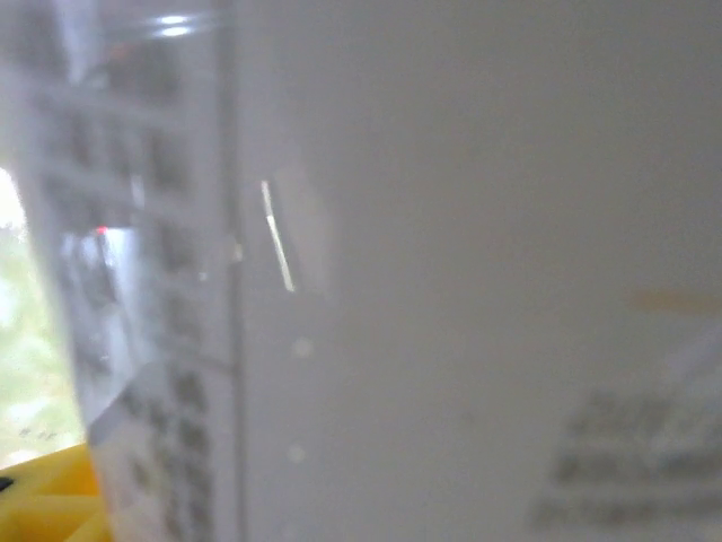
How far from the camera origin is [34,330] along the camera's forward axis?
11.7 cm

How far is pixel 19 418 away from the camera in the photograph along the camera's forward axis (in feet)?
0.409

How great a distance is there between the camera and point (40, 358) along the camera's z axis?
120 mm

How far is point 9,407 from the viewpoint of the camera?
12.3 cm

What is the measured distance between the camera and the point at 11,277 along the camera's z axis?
0.111 m

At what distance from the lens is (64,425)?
5.10 inches
